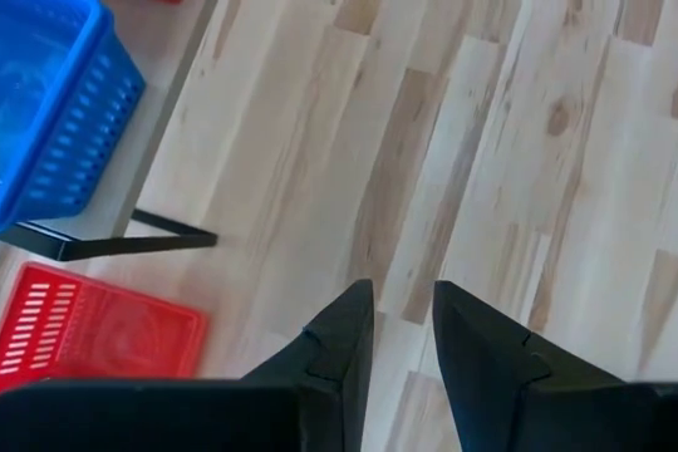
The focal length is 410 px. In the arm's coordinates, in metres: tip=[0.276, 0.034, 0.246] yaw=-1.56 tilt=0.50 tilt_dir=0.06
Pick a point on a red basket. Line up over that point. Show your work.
Red basket: at (82, 339)
Spot straight below the gripper: (392, 293)
Gap right in the image: about -0.280 m
Gap up in the image: about -0.042 m
Image right, in the arm's axes = (cos(yaw), sin(yaw)) = (cos(-1.56), sin(-1.56)) = (0.011, -1.000)
Image up, in the arm's axes = (-sin(yaw), cos(yaw)) = (1.000, 0.011)
Move = gap right * image right + gap up * image up = -0.280 * (0.011, -1.000) + (-0.042) * (1.000, 0.011) = (-0.045, 0.280) m
Target = tip + move = (0.276, 0.034) + (-0.045, 0.280) = (0.231, 0.314) m
Distance to move = sqrt((-0.045)^2 + 0.280^2) = 0.284 m
Lined up already (within 0.02 m)? 0.284 >= 0.02, so no
